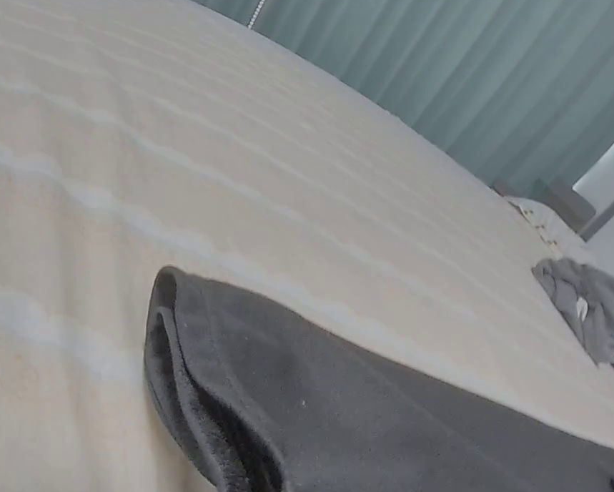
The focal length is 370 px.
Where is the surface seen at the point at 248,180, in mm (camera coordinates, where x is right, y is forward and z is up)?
(-40, 255, 46)

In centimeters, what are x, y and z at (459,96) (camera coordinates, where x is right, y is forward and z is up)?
(65.3, 152.7, 64.5)

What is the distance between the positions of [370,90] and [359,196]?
1.308 m

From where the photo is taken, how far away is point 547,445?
220mm

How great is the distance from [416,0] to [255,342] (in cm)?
160.5

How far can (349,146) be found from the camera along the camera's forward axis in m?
0.504

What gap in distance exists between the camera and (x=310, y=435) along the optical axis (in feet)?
0.399

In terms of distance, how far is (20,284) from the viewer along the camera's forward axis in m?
0.104

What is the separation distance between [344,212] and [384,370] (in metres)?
0.161

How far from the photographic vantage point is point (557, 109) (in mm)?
1551

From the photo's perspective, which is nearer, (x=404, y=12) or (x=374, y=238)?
(x=374, y=238)

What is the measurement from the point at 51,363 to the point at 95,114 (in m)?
0.181

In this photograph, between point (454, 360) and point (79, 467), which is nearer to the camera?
point (79, 467)

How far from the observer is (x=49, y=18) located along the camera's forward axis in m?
0.331

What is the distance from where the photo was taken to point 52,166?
0.509ft

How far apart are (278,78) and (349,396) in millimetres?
609

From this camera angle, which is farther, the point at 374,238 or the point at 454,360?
the point at 374,238

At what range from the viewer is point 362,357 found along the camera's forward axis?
173mm

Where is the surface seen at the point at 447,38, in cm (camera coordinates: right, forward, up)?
(57.1, 139.6, 83.7)

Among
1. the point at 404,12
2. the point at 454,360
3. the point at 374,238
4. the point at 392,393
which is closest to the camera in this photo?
the point at 392,393

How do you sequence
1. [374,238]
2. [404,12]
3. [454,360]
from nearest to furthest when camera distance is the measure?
1. [454,360]
2. [374,238]
3. [404,12]

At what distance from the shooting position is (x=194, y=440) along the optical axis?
0.304ft
